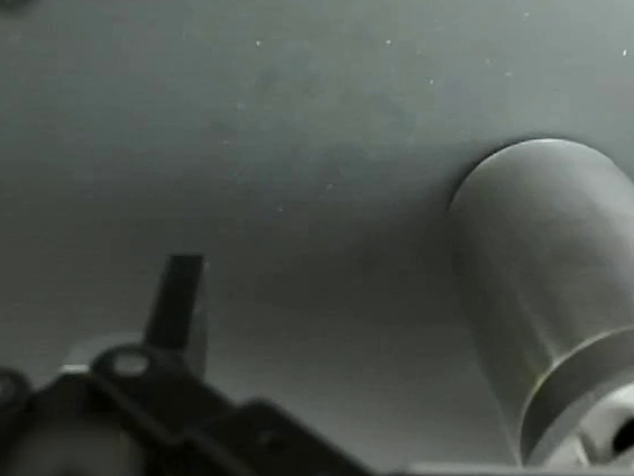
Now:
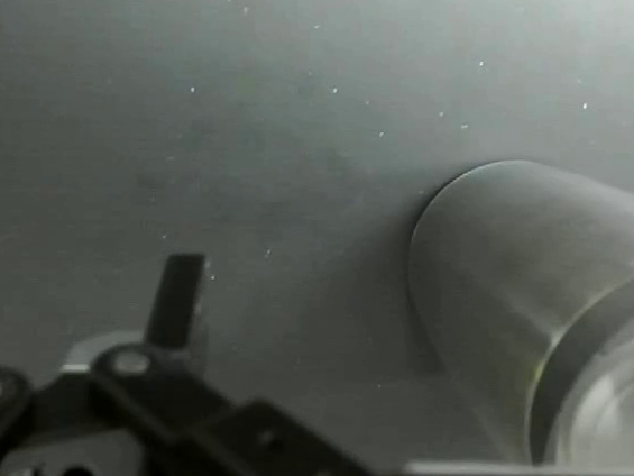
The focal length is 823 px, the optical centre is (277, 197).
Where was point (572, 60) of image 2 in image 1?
[614, 9]
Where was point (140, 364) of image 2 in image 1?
on the gripper
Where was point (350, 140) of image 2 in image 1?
[403, 88]
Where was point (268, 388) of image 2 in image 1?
[331, 302]
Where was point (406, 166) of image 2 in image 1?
[455, 110]
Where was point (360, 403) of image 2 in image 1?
[412, 315]
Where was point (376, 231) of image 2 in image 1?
[426, 168]
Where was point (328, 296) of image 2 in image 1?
[383, 225]
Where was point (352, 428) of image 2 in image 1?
[405, 335]
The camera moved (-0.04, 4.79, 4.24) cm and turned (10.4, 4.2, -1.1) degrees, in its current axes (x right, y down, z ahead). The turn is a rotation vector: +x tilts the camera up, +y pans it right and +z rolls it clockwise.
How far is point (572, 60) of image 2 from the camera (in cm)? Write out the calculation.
In image 1: (614, 9)
Lens distortion: small
Without the rotation = (614, 9) rotated by (-10.4, -4.2, 1.1) degrees = (540, 170)
Parallax in y = 170 − 60 = 110 px
Pixels from centre = 170 − 197 = -27 px
Depth = (focal length × move down − pixels from centre × move ahead) ÷ parallax = (823 × 4.79 − (-27) × 4.24) ÷ 110 = (3942.17 − (-114.48)) ÷ 110 = 4056.65 ÷ 110 = 36.9 cm
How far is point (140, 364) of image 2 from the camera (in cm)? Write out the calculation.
In image 1: it moves with the camera, so can't triangulate
Depth ≈ 11.5 cm
